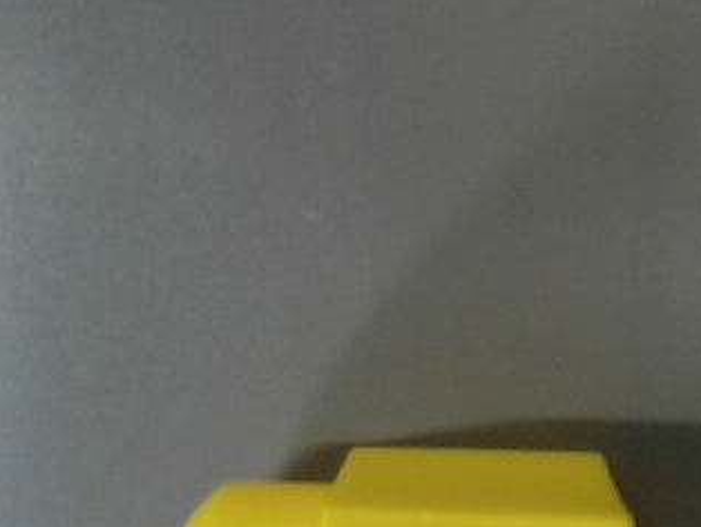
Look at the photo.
Question: Along the viewing direction, how far away is the point at (x=135, y=378), in centimetres? Leave out the unit.
Answer: 16.3

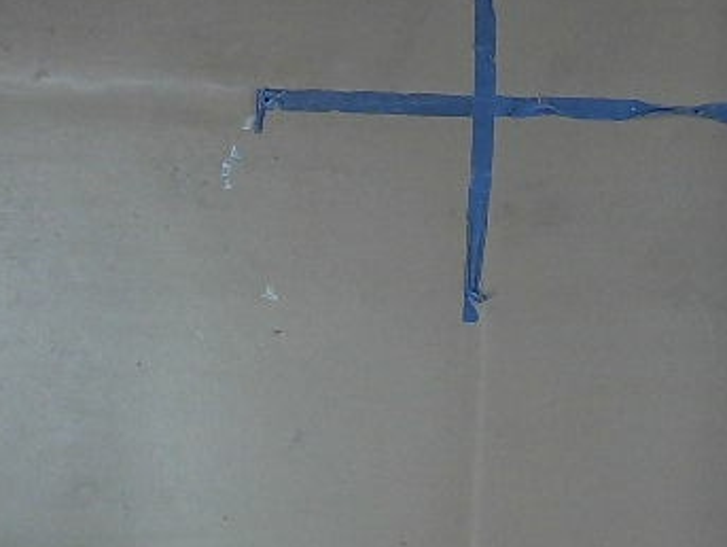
Question: Along the viewing direction, how far away is the point at (x=378, y=261), in centimetres? Leave out the unit.
Answer: 46.9

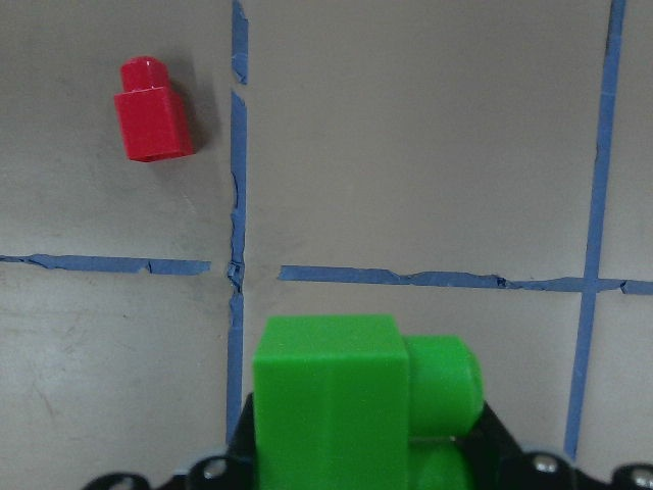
Question: Along the viewing direction, how far away is the point at (x=245, y=361), in centimetres? Leave out the unit.
Answer: 32.3

